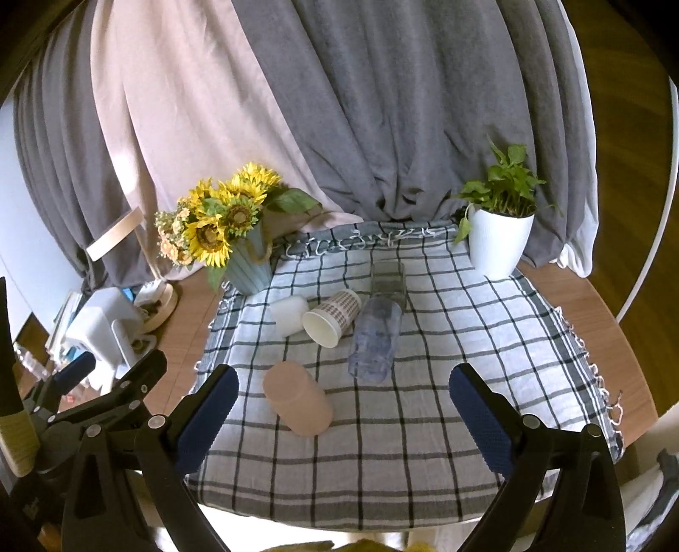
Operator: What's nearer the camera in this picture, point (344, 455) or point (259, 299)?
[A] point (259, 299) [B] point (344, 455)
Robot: [B]
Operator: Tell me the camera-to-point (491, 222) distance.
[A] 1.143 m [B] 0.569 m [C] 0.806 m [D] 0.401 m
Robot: [D]
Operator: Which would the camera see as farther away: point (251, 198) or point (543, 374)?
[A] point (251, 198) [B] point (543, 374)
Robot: [A]
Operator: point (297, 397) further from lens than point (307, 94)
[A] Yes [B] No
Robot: [B]
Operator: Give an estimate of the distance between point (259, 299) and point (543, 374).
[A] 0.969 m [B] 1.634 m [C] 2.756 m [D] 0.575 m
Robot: [D]
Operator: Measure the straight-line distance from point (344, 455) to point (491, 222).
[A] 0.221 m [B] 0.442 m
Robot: [B]
